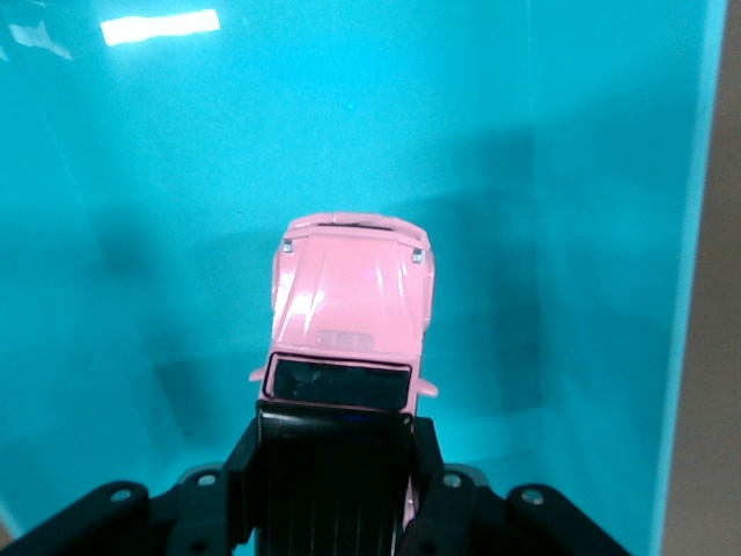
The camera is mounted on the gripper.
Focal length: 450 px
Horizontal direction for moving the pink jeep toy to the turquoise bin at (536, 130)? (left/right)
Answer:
Right.
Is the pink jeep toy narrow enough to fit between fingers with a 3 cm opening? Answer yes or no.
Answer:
No.
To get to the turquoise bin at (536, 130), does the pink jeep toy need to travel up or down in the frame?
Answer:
Up.
